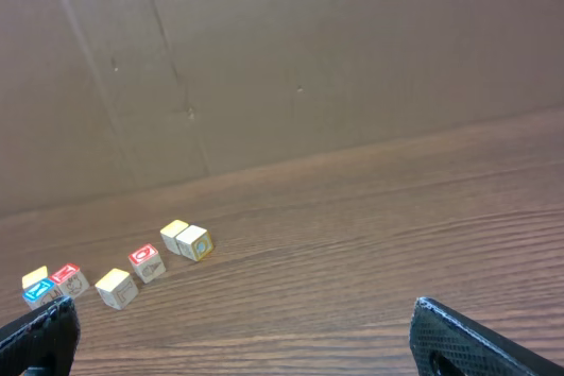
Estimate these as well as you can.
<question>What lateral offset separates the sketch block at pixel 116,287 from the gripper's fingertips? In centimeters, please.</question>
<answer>14.1 cm left</answer>
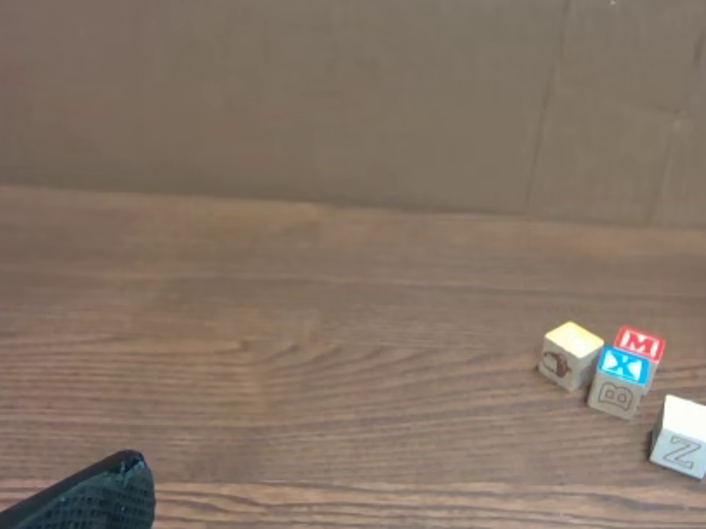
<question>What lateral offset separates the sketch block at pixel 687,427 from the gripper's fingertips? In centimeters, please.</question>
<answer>14.2 cm right</answer>
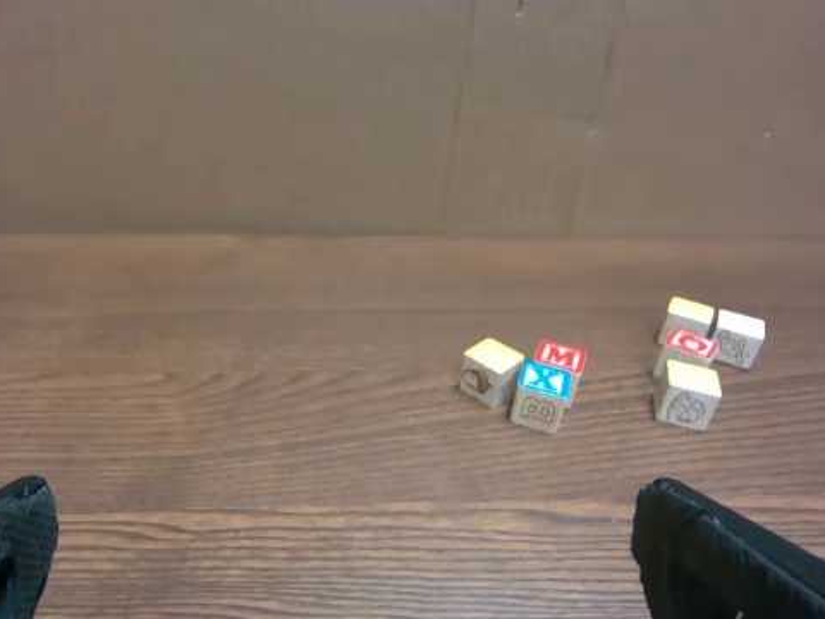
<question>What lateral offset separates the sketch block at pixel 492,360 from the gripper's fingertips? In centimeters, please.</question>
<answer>10.2 cm right</answer>
